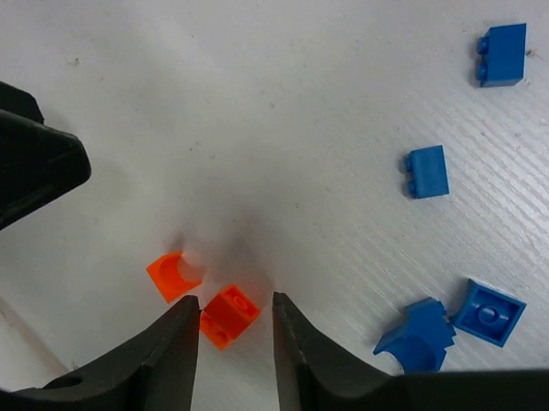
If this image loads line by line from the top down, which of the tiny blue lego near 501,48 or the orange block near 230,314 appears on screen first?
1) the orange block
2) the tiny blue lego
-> 2)
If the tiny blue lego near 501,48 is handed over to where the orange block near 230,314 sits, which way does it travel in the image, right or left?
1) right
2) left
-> 2)
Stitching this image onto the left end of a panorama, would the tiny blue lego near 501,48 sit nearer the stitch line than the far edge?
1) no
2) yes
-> 2)
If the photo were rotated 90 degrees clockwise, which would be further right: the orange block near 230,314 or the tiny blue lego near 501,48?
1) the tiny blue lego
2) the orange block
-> 1)
